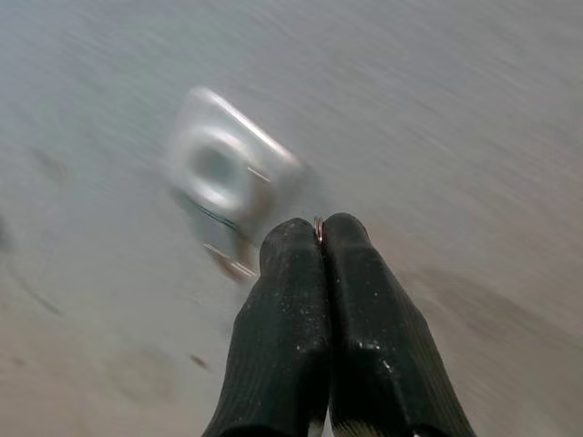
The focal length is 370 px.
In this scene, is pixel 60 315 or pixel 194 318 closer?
pixel 194 318

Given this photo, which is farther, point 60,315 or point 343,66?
point 60,315

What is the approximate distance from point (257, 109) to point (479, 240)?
7.6 cm

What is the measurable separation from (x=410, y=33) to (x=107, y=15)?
0.107 metres

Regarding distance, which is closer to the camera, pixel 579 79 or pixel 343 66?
pixel 579 79

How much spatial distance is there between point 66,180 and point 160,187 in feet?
0.222

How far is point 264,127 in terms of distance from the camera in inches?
4.62

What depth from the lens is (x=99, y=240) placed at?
0.191 m

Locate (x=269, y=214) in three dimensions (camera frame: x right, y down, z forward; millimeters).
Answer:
(-7, 0, 127)

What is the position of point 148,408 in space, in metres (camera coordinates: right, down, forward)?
(-0.093, 0.129, 0.242)

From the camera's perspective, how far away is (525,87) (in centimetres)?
8.2

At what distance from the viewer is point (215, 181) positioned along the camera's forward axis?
12.5 cm

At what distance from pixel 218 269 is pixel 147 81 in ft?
0.252

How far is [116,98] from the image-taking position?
144 millimetres

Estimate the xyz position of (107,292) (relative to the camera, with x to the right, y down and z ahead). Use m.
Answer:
(-0.103, 0.045, 0.208)

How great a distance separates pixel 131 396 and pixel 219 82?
8.93 inches

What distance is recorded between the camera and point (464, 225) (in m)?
0.101

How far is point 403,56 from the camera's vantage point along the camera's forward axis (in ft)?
0.301

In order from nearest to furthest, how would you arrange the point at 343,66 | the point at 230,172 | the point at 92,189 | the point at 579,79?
the point at 579,79 < the point at 343,66 < the point at 230,172 < the point at 92,189

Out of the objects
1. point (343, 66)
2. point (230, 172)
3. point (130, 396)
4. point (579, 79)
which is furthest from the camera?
point (130, 396)

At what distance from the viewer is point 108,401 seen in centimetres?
26.9

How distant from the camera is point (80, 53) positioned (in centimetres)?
14.5

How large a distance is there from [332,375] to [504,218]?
65mm
